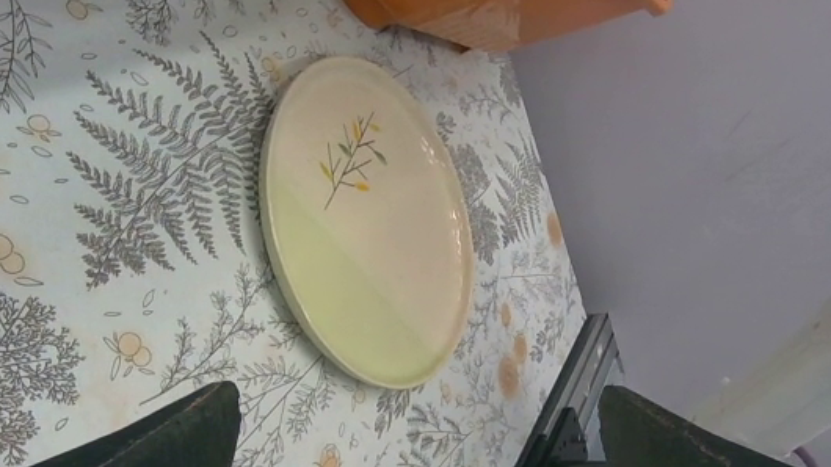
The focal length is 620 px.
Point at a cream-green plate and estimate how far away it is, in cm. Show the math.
Position in the image: (364, 213)
Endpoints: (324, 60), (406, 386)
Apparent span = √((406 - 324)² + (386 - 60)²) = 336 px
Real span ≈ 20.6 cm
Distance from the camera = focal length · real span / apparent span = 620 · 20.6 / 336 = 38.0 cm
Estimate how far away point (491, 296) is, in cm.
53.6
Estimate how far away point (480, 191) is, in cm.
54.1
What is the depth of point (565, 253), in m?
0.709
